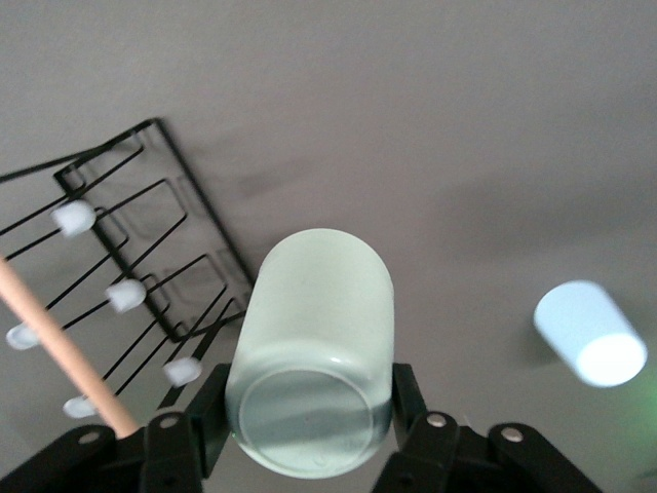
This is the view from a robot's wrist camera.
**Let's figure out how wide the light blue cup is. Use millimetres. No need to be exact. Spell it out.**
Seventy-three millimetres

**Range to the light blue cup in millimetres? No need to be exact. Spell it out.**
Three hundred fifty-four millimetres

